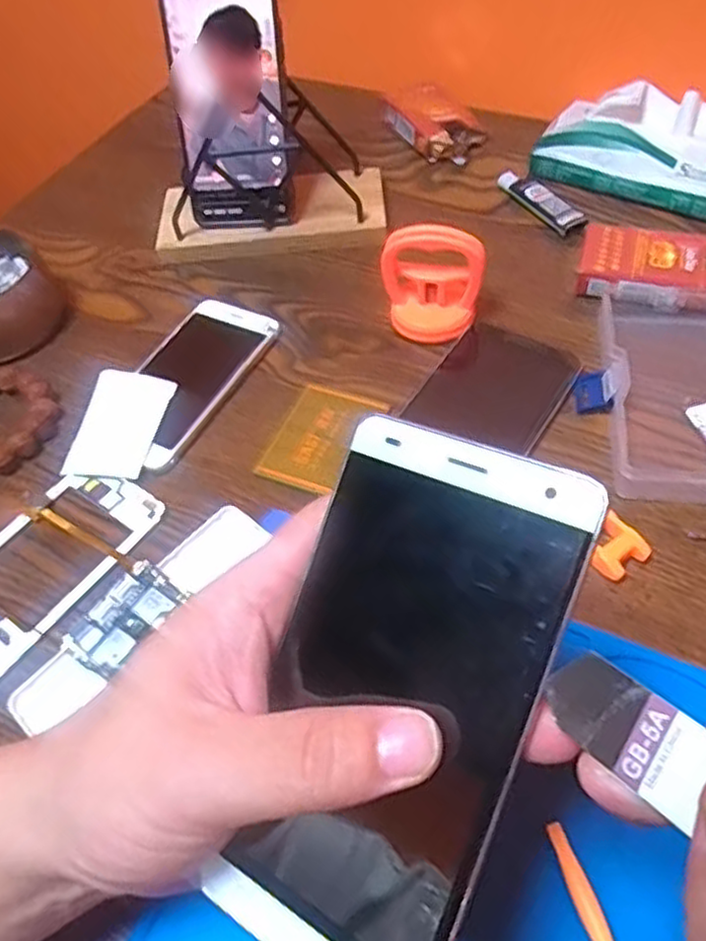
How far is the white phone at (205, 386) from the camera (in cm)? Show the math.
Edge pixels: (268, 317), (145, 470)
Physical size across the line of sight ≈ 12.5 cm
Size in the image = √((268 − 145)² + (470 − 317)²) = 196 px
Focal length ≈ 710 px
Depth = focal length × physical size ÷ size in the image = 710 × 12.5 ÷ 196 = 45.3 cm
